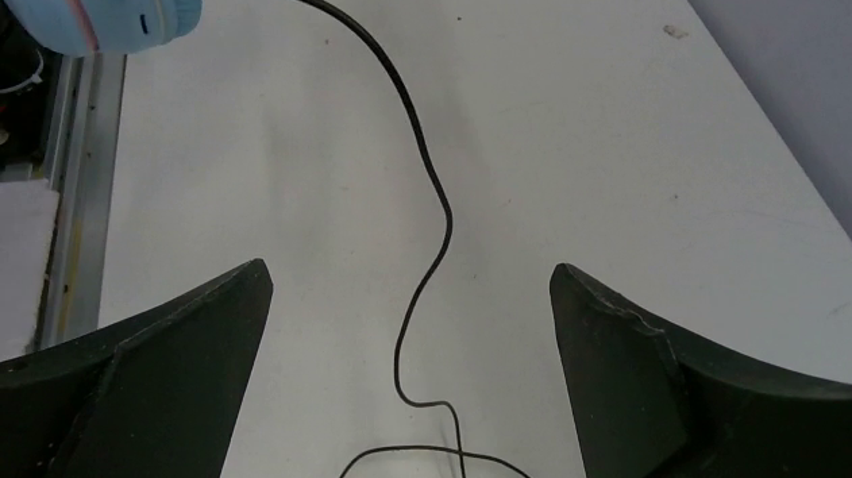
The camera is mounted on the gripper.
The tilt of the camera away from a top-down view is 30 degrees.
